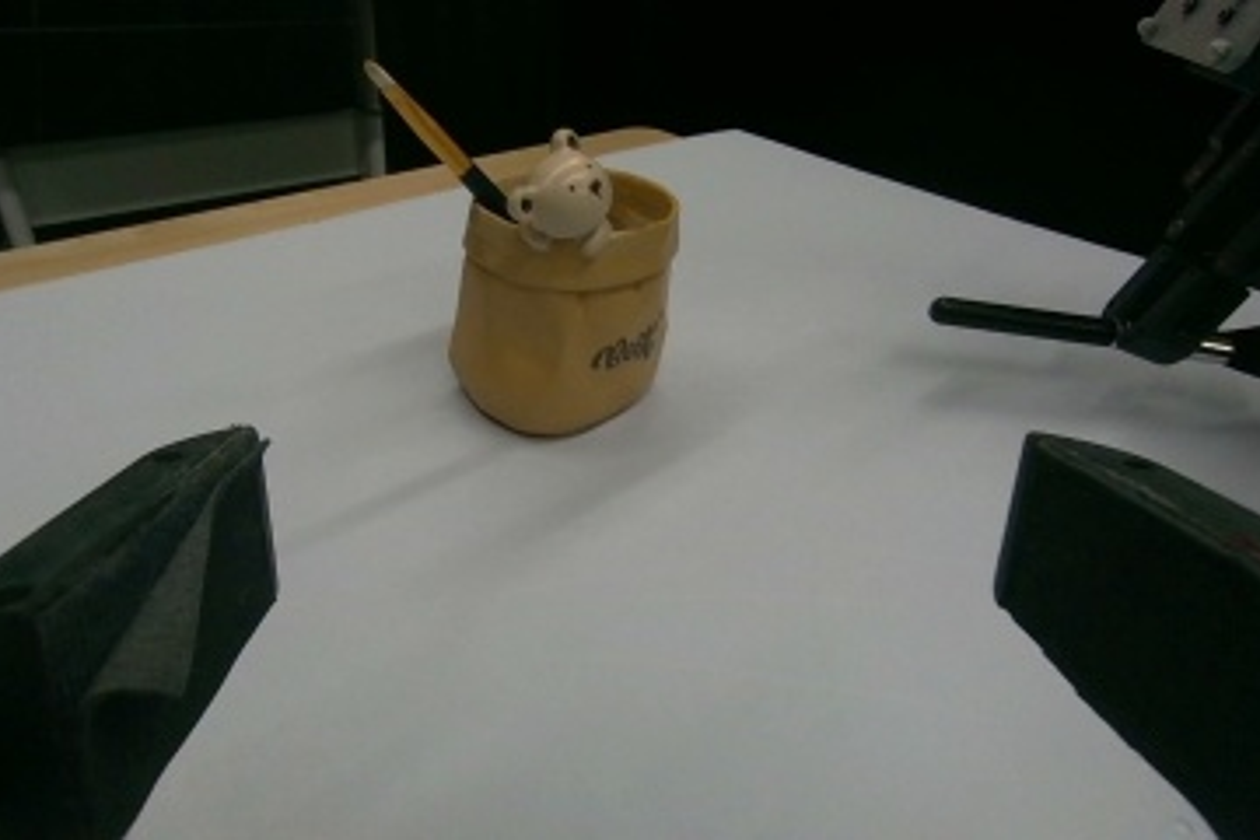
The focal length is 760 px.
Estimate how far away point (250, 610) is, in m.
0.083
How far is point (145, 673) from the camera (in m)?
0.066
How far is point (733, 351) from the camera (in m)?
0.347
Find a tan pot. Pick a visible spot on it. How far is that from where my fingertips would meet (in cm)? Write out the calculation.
Where the fingertips would meet: at (626, 471), depth ≈ 11.4 cm
Tan pot: at (561, 309), depth ≈ 25.4 cm
Ahead = object depth − fingertip depth = 25.4 − 11.4 = 14.0 cm
Right of the fingertips ≈ -1.0 cm
Down from the fingertips ≈ -4.5 cm
Straight-line distance = √(ahead² + right² + down²) = √(14.0² + (-1.0)² + (-4.5)²) = 14.7 cm
